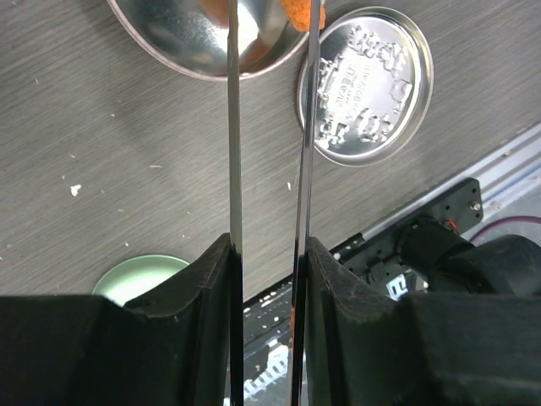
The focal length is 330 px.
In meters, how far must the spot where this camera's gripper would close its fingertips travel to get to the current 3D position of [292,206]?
0.19

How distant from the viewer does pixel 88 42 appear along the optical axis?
22.9 cm

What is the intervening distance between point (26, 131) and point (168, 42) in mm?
121

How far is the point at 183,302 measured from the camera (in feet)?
0.24

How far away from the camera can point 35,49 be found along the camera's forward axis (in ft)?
0.72

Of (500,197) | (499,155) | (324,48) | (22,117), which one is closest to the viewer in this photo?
(22,117)

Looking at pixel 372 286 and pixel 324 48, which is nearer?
pixel 324 48

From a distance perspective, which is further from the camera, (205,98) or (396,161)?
(396,161)

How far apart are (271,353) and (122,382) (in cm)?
39.0

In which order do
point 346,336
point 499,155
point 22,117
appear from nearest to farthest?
1. point 346,336
2. point 22,117
3. point 499,155

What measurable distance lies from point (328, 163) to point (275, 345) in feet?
0.75

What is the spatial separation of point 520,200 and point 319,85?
0.35 metres

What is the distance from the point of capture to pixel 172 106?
0.861 ft

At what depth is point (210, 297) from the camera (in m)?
0.09

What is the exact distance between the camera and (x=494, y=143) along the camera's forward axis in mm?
390

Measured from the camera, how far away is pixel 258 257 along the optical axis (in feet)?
1.13

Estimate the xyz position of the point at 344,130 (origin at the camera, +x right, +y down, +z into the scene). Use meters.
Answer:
(0.070, -0.071, 0.317)

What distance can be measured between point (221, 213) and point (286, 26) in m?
0.17

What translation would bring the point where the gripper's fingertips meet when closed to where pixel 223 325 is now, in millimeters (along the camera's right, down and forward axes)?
(-15, 27, -30)

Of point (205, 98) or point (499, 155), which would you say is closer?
point (205, 98)

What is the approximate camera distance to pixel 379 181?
1.174 feet

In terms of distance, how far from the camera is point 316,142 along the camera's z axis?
0.31m

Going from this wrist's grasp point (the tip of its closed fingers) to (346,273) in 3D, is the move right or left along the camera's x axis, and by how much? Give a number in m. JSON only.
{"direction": "right", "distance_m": 0.025}

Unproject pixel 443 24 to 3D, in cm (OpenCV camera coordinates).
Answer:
(16.3, -17.1, 31.0)

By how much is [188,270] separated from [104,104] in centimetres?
20.2

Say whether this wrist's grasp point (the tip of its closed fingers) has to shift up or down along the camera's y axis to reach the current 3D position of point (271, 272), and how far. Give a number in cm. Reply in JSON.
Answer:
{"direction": "down", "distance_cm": 5.7}

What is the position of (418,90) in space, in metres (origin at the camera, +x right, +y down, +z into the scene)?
(0.144, -0.111, 0.321)
